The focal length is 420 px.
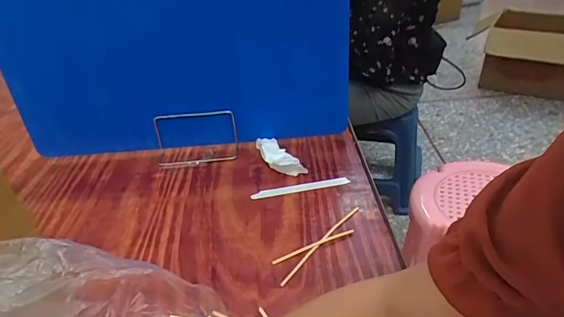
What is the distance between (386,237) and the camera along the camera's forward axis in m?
0.584

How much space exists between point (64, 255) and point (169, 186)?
0.344 meters

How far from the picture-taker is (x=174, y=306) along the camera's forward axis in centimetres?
49.7

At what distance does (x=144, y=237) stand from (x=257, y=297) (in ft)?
0.683

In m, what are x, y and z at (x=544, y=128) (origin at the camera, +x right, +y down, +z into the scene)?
(1.221, -0.142, 1.930)

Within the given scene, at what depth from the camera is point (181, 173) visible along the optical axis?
0.742 m

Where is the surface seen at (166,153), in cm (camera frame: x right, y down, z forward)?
(-22.4, -0.9, 80.2)

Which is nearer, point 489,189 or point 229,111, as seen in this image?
point 489,189

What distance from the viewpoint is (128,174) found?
0.759 meters

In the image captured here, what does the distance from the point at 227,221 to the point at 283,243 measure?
9.4cm

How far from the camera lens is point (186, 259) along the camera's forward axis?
0.563 m

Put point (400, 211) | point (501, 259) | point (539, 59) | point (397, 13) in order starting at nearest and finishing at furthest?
point (501, 259) → point (397, 13) → point (400, 211) → point (539, 59)

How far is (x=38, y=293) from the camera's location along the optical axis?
349 mm

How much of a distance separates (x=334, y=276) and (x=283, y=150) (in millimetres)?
281

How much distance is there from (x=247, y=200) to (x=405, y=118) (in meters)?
0.836

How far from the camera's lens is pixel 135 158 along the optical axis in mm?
809

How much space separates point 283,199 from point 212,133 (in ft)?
0.790

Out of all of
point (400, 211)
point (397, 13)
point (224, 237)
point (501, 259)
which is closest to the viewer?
point (501, 259)

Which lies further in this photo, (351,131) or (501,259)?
(351,131)

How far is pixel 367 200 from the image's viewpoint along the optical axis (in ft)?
2.149

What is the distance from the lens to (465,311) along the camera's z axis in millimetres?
303

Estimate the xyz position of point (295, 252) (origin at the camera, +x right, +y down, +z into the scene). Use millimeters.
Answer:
(18, 128, 568)

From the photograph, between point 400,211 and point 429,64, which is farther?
point 400,211
